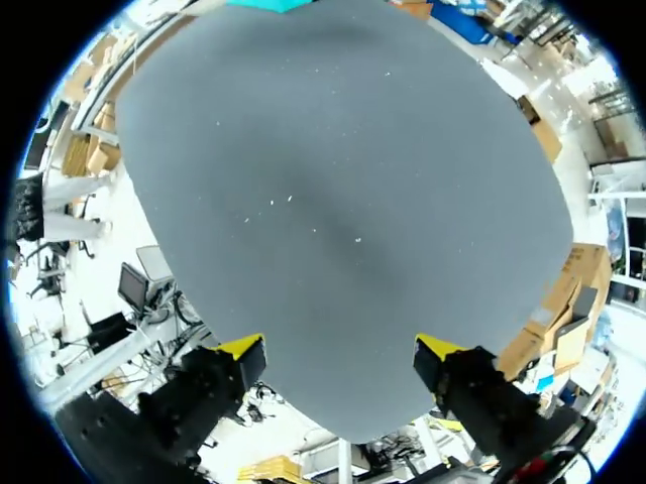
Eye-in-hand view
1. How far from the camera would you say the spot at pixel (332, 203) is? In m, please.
0.25 meters
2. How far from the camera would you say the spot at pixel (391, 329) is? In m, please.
0.27 meters
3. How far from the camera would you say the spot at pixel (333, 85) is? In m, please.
0.23 meters
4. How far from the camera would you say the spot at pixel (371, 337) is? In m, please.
0.27 meters
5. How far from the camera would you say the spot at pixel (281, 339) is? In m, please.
0.27 meters
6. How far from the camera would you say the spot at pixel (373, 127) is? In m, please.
0.24 meters
